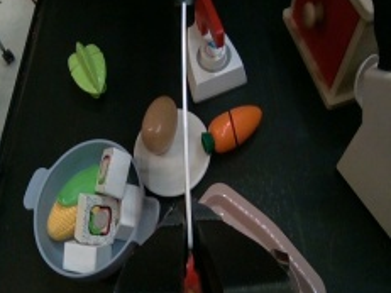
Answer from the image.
> The carrot at pixel column 234, row 128, length end to end? Roughly is fine.
8 cm
> Nearer to camera: the pink board at pixel column 259, row 219, or the plate at pixel column 164, row 173?
the pink board
> Looking at this photo, what's the depth of the carrot at pixel column 234, row 128? Roughly is fine.
32 cm
